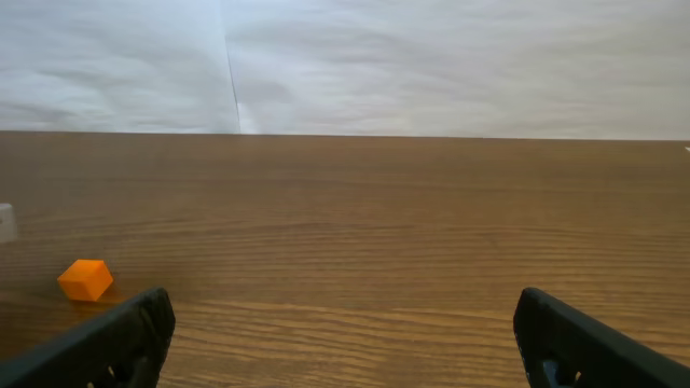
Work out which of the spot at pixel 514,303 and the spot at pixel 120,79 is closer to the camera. The spot at pixel 514,303.
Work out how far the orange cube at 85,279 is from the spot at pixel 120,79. About 44.0 centimetres.
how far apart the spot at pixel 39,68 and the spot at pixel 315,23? About 49.6 centimetres.
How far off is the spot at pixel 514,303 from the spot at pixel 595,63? About 44.8 centimetres.
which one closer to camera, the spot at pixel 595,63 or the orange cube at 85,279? The orange cube at 85,279.
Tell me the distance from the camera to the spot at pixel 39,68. About 61.3 centimetres.
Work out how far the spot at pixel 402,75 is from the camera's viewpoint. About 57.4 centimetres.
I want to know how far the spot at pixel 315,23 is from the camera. About 53.9 centimetres.
